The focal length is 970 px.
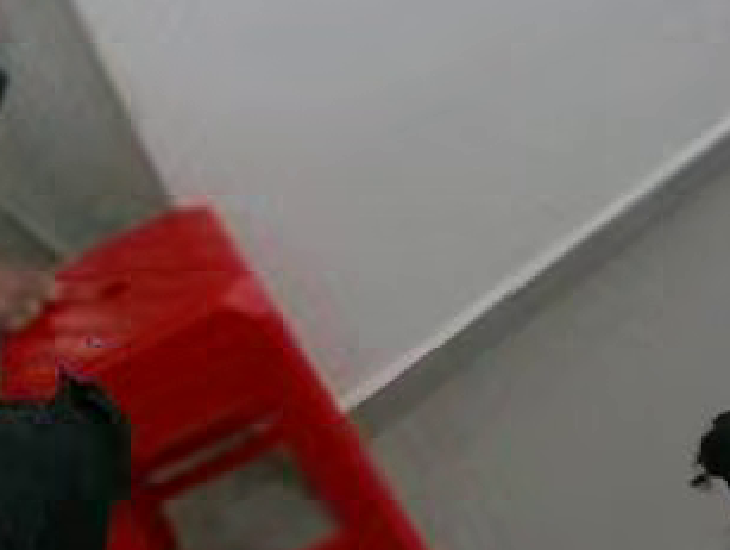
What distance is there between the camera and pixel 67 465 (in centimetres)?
8.6

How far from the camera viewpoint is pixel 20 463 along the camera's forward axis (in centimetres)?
8.1

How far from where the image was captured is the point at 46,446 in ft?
0.28

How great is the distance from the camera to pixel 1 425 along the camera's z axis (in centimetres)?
8.8

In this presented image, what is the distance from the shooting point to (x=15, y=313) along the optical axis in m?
0.90

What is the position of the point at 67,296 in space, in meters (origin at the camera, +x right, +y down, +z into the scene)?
(-0.282, 0.021, 0.927)

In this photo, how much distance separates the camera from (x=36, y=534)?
0.08 m

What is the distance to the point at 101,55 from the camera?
3.170 feet

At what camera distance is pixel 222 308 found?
2.766ft

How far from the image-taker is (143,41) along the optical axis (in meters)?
0.99
